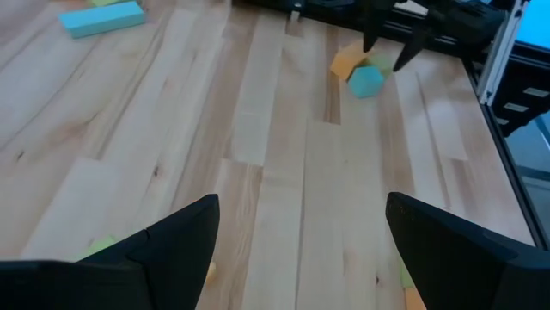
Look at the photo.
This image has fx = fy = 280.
Camera directions only: what left/right, up/down and forward/back move takes the light blue block @ column 365, row 82 to the green block @ column 376, row 59? I need it in millimetres.
26mm right, 41mm up, 31mm forward

So if the light blue block @ column 365, row 82 were to go to where the orange block @ column 350, row 58 is, what's that move in the camera's left/right, up/down and forward/back? I need it in millimetres.
17mm left, 35mm up, 13mm forward

With the gripper camera view in mind, would the light blue block @ column 365, row 82 be narrower than 60mm?
yes

